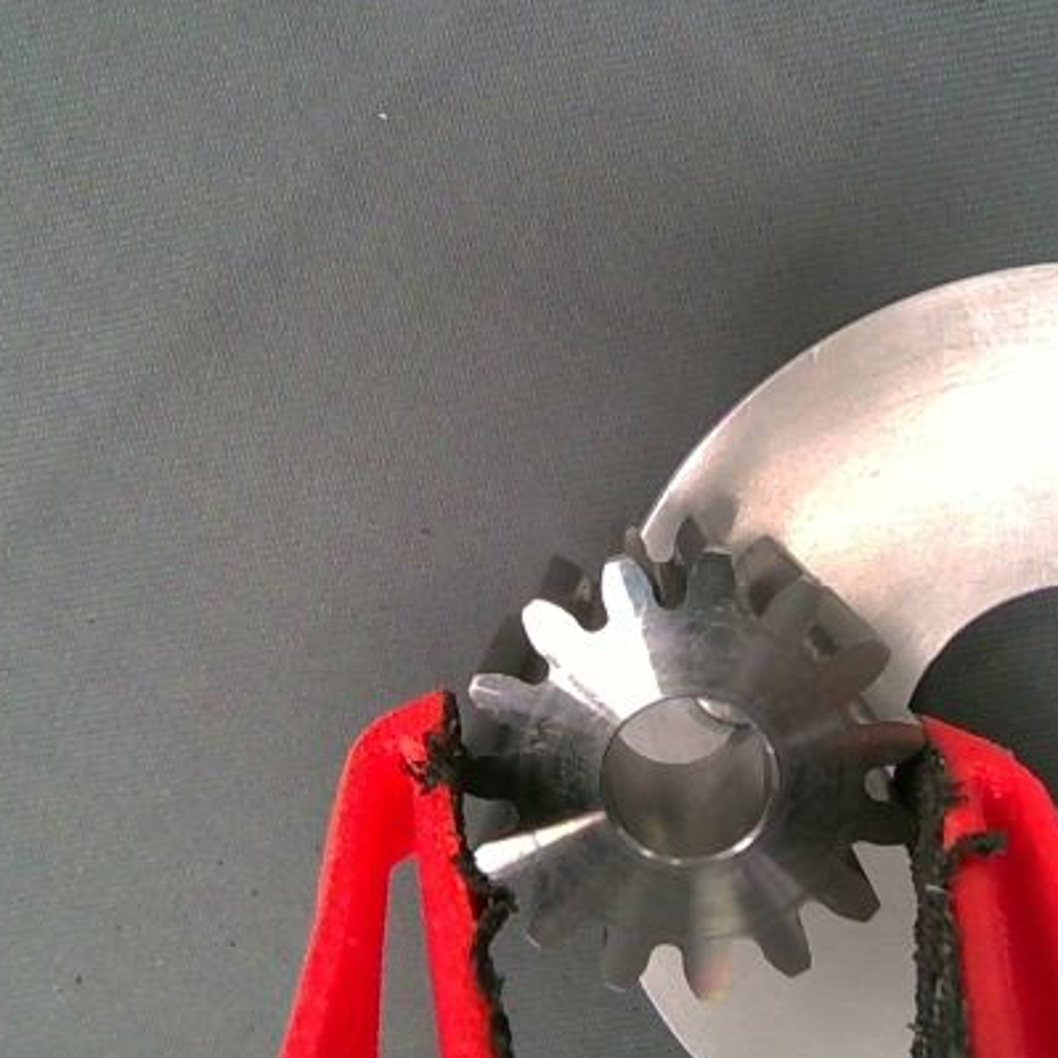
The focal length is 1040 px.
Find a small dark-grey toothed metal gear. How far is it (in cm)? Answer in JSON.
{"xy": [688, 759], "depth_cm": 9.4}
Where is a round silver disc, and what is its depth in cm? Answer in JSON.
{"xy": [1019, 433], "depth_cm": 13.5}
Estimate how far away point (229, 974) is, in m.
0.156
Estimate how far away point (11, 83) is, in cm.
14.6
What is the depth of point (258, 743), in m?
0.152
